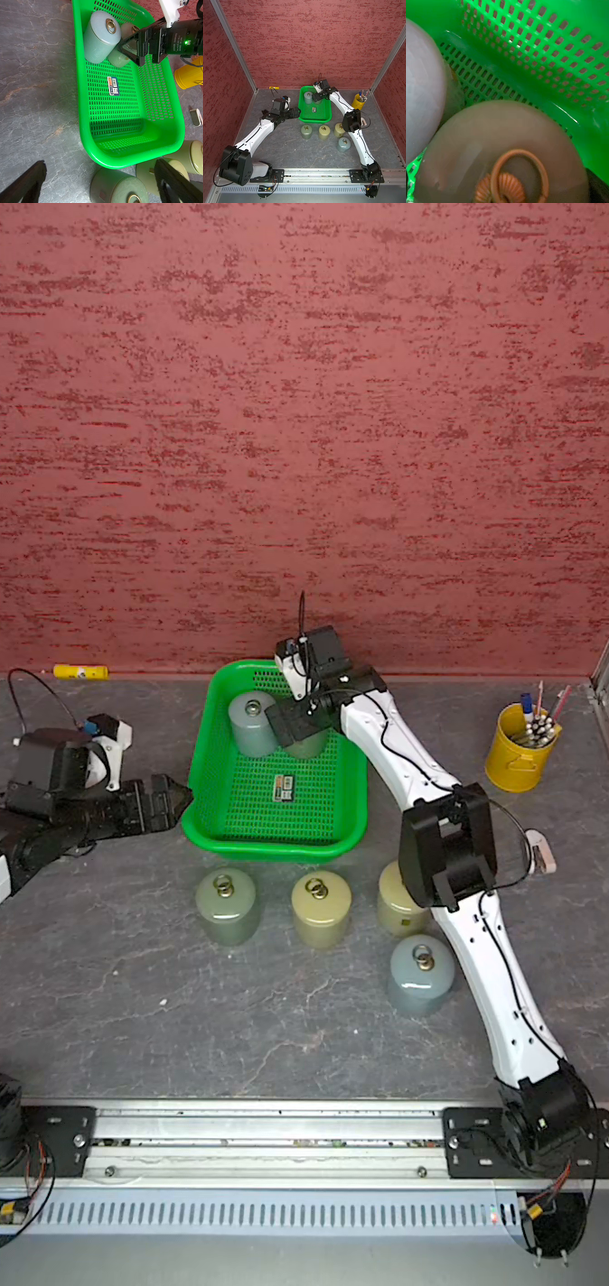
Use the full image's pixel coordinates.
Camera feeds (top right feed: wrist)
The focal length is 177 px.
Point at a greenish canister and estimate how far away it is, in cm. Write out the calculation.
Position in the image: (501, 143)
Opposite edges: (418, 170), (585, 170)
Span in pixels = 585 − 418 = 167 px
Real span ≈ 7.6 cm
Distance from the camera = focal length × real span / span in pixels = 177 × 7.6 / 167 = 8.1 cm
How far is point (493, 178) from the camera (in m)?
0.066
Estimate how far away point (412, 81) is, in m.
0.081
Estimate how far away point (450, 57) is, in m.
0.178
